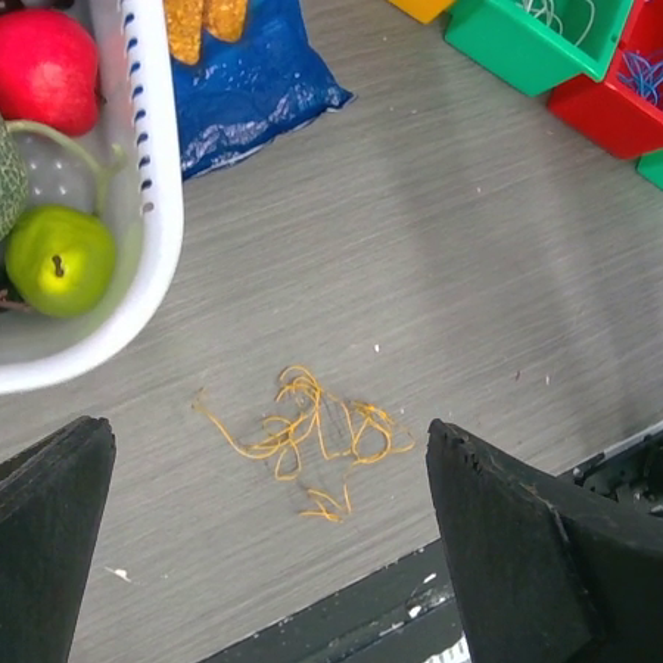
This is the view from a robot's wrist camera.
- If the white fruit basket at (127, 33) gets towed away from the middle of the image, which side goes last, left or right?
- right
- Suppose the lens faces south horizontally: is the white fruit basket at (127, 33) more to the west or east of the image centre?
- east
